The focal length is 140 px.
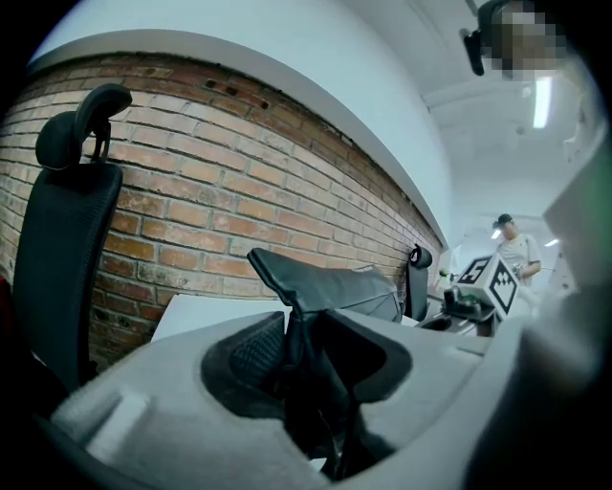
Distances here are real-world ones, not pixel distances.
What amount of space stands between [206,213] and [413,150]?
40.62 inches

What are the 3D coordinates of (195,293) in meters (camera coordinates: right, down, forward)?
(-0.307, 0.141, 0.335)

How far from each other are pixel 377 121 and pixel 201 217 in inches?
27.88

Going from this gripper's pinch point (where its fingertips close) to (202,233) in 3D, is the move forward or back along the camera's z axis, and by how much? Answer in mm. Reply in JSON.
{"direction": "forward", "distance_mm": 224}

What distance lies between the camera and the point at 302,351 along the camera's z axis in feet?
0.308

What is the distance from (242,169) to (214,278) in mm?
319

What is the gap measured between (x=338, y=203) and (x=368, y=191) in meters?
0.225

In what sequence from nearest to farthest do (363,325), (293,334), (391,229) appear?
(363,325)
(293,334)
(391,229)

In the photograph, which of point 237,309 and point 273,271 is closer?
point 273,271

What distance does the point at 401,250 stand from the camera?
0.928 meters

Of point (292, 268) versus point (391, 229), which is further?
point (391, 229)

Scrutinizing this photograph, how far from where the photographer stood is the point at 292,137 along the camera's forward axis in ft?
1.396

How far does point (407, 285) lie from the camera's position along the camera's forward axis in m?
0.821

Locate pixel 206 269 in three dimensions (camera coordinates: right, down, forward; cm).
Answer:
(-27.2, 7.2, 34.7)

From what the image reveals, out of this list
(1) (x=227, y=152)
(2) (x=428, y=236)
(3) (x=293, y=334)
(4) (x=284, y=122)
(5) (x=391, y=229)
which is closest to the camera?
(3) (x=293, y=334)

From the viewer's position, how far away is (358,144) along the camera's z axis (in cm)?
52.6

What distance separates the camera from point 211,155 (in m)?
0.315

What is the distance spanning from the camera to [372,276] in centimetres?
19.4

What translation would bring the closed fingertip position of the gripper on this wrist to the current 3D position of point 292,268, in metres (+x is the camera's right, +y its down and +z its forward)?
(-0.018, -0.033, 0.002)

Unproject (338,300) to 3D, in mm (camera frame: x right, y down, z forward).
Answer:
(29, 51, 122)

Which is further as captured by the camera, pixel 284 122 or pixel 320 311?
pixel 284 122

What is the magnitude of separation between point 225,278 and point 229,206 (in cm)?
20.6

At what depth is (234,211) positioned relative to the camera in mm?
372

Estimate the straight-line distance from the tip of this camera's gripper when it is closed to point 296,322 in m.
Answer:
0.021

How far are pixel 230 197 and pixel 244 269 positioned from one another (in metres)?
0.209

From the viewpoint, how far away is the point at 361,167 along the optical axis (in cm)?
61.4

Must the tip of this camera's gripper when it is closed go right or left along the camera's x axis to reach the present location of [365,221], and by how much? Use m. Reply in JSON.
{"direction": "right", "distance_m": 0.286}
